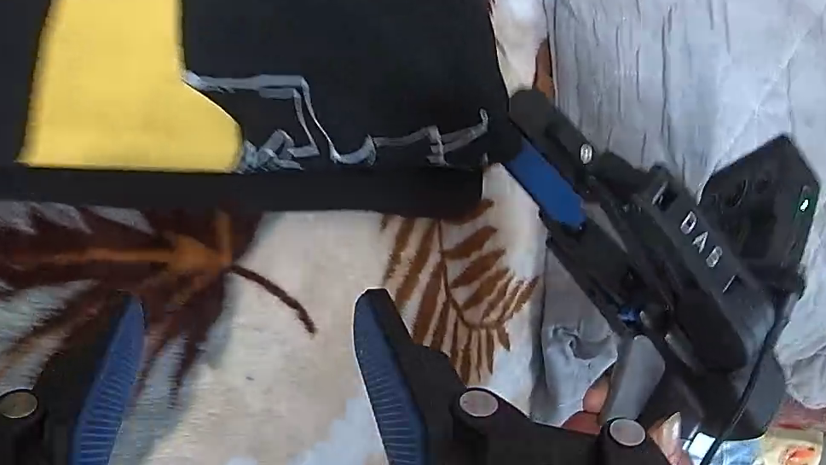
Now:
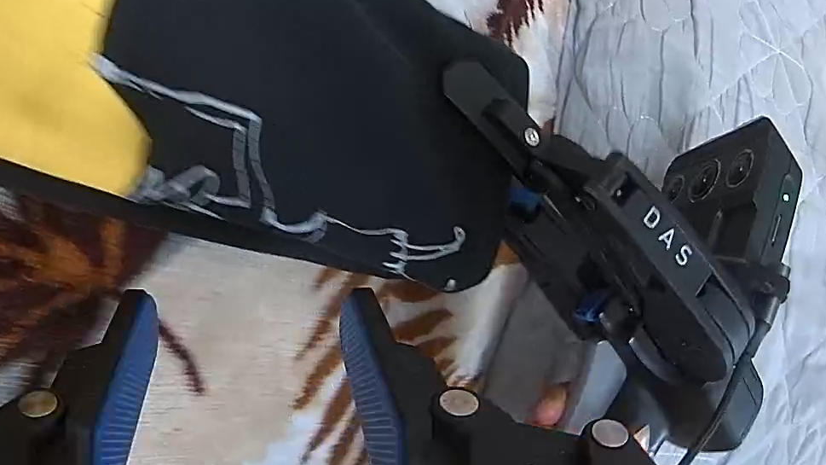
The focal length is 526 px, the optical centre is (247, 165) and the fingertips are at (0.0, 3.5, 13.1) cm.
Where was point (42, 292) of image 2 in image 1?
[181, 281]
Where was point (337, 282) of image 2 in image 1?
[398, 220]
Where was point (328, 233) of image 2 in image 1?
[378, 154]
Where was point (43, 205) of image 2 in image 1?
[166, 214]
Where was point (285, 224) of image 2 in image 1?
[347, 155]
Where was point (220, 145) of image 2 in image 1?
[287, 112]
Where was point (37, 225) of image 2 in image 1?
[164, 231]
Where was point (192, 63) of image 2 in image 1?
[250, 55]
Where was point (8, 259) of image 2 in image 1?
[149, 263]
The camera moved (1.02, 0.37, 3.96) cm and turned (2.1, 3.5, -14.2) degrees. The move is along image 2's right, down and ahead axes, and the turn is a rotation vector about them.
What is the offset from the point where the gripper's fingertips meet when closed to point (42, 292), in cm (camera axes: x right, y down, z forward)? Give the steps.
In image 1: (181, 281)
Lens distortion: too large to triangulate
Estimated depth ≈ 11.8 cm
Right of the camera ≈ -5.0 cm
Down from the camera ≈ 3.1 cm
From the fingertips = (right, down, depth) − fingertips = (-5.0, 3.1, 11.8) − (0.0, 3.5, 13.1) = (-5.0, -0.4, -1.3) cm
Between the fingers? maybe
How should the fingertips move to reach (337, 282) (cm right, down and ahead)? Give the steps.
In image 1: (398, 220)
Lens distortion: small
Without the rotation = (398, 220) rotated by (-2.1, -3.5, 14.2) degrees = (345, 270)
Parallax in y = 270 − 282 = -12 px
Pixels from centre = 270 − 165 = 105 px
Depth = (focal length × move down − pixels from centre × move ahead) / parallax = (526 × 0.37 − 105 × 3.96) / (-12) = (194.62 − 415.8) / (-12) = -221.18 / (-12) = 18.4 cm
Right of the camera = (x − centre x) × depth / focal length = (337 − 247) × 18.4 / 526 = 3.1 cm
Down from the camera = (y − centre y) × depth / focal length = (282 − 165) × 18.4 / 526 = 4.1 cm
From the fingertips = (right, down, depth) − fingertips = (3.1, 4.1, 18.4) − (0.0, 3.5, 13.1) = (3.1, 0.6, 5.3) cm
Between the fingers? no
